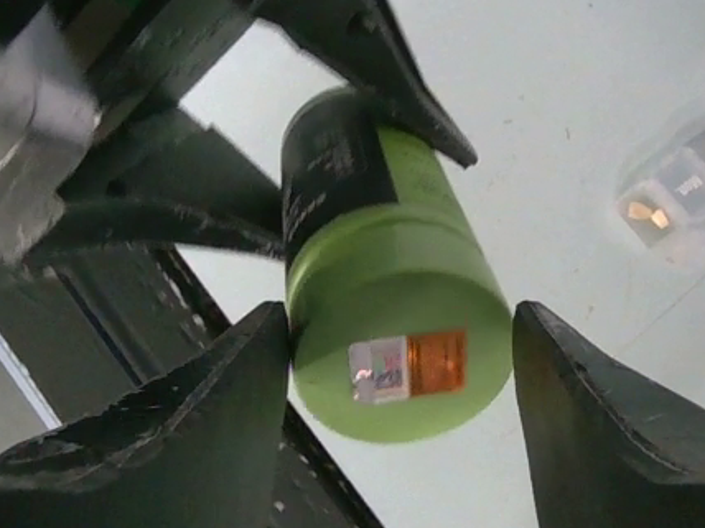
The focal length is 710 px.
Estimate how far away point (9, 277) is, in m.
0.47
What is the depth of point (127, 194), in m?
0.17
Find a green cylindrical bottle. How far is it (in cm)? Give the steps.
Position in the image: (396, 303)
Opposite edges: (287, 269), (485, 260)
Apparent size = sqrt((485 - 287)^2 + (269 - 260)^2) = 198 px
Actual size ≈ 4.2 cm
Depth = focal length * actual size / apparent size = 710 * 4.2 / 198 = 15.1 cm
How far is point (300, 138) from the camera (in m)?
0.21
